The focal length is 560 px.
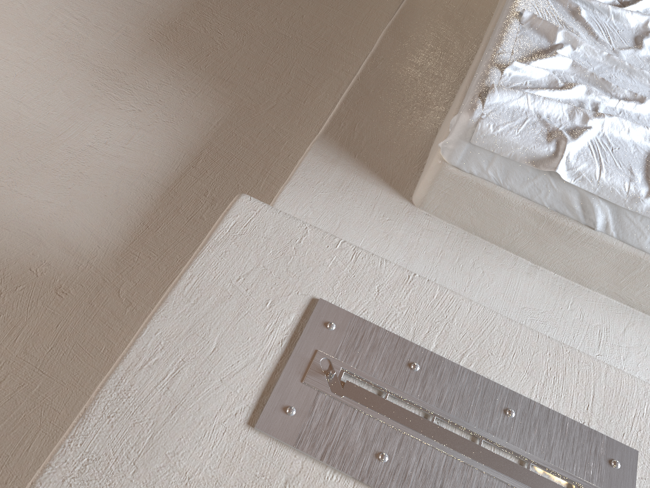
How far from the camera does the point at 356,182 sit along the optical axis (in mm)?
1885

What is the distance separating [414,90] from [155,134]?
1.01m

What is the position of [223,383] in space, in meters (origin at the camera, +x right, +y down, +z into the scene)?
(-0.19, 0.26, 1.05)

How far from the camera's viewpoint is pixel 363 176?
1907 millimetres

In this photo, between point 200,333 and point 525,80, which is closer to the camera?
point 200,333

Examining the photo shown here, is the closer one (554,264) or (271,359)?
(271,359)

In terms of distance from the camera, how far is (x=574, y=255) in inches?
68.1

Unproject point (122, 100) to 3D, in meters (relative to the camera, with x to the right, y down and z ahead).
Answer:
(-0.78, -0.55, 2.17)

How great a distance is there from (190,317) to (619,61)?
5.05 ft

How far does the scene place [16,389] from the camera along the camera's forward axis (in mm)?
1524

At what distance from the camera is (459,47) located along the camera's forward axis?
7.94 feet

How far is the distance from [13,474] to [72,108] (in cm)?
129

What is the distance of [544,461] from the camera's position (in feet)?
3.53

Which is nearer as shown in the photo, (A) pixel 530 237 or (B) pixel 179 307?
(B) pixel 179 307

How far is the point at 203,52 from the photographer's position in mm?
2402

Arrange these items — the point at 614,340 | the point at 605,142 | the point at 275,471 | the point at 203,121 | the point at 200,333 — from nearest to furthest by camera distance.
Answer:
1. the point at 275,471
2. the point at 200,333
3. the point at 605,142
4. the point at 614,340
5. the point at 203,121

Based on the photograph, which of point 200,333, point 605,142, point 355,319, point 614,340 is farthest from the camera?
point 614,340

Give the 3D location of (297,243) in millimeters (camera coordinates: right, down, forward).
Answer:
(-62, 2, 1256)

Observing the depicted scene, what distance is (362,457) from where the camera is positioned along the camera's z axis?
1.02 meters

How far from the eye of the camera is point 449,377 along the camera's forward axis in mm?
1140

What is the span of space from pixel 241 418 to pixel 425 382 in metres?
0.37

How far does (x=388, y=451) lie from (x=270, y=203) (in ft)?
3.84

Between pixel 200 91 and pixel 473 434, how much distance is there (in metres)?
1.73
